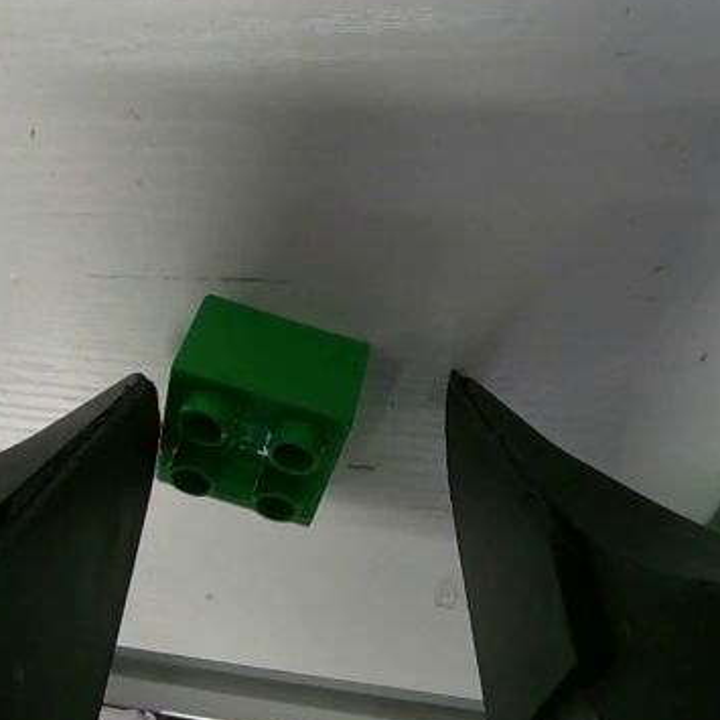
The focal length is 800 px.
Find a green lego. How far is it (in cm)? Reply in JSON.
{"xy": [264, 388], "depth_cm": 13.1}
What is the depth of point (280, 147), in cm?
12.1
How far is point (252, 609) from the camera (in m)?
0.221
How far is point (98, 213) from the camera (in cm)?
13.7
